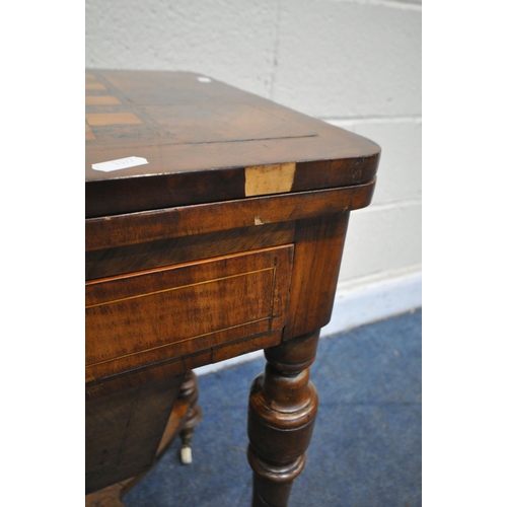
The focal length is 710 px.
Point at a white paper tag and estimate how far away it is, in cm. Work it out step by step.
Position in the image: (119, 163)
Edge pixels: (91, 167), (147, 160)
Span in pixels = sqrt((147 - 91)**2 + (167 - 160)**2) = 56 px
Physical span ~ 3.9 cm
Distance from the camera = focal length * physical span / span in pixels = 710 * 3.9 / 56 = 49.4 cm
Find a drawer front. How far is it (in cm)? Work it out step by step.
Position in the image: (184, 308)
Edge pixels: (86, 339), (289, 278)
Span in pixels = sqrt((289 - 86)**2 + (339 - 278)**2) = 212 px
Physical span ~ 16.3 cm
Distance from the camera = focal length * physical span / span in pixels = 710 * 16.3 / 212 = 54.6 cm
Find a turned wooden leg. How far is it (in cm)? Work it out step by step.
Position in the image: (191, 415)
Edge pixels: (187, 463), (192, 371)
Span in pixels = sqrt((192 - 187)**2 + (463 - 371)**2) = 92 px
Physical span ~ 14.2 cm
Distance from the camera = focal length * physical span / span in pixels = 710 * 14.2 / 92 = 109.6 cm
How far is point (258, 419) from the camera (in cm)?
71.6
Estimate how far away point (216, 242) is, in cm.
53.3
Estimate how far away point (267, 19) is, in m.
1.07
